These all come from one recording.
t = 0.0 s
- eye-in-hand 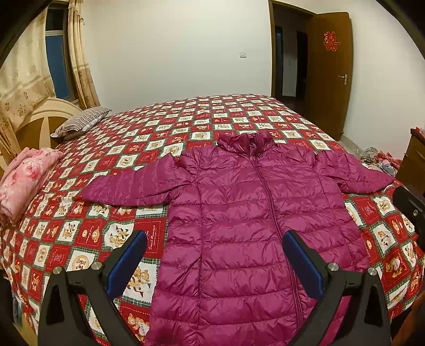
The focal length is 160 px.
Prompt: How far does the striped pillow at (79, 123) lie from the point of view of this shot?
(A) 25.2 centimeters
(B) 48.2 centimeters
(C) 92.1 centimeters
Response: C

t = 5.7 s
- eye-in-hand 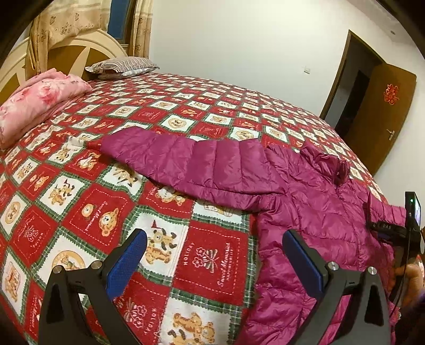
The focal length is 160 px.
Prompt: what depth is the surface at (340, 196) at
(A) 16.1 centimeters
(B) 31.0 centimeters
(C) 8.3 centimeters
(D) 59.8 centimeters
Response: B

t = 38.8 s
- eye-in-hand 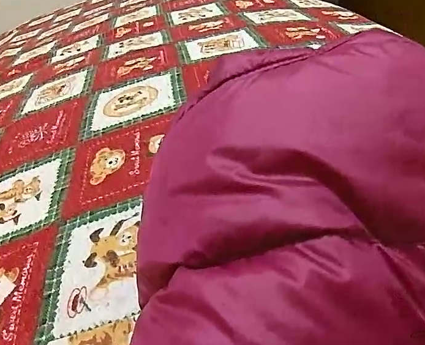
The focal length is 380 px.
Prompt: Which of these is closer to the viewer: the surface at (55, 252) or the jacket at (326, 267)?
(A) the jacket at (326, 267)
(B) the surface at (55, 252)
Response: A

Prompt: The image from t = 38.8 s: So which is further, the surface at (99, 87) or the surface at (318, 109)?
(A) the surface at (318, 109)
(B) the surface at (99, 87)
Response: B

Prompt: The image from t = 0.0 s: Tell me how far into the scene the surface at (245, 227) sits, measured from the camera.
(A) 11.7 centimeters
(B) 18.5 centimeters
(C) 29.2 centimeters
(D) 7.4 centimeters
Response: C

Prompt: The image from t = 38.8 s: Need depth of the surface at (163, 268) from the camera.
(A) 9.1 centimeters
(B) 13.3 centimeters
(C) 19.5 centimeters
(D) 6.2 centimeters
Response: A

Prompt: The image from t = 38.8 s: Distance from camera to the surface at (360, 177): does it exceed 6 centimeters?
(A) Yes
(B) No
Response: A

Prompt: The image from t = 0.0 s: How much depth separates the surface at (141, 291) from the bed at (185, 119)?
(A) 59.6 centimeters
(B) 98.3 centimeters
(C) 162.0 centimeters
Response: A

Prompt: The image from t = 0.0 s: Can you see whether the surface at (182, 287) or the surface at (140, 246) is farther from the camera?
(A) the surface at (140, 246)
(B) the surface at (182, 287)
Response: B

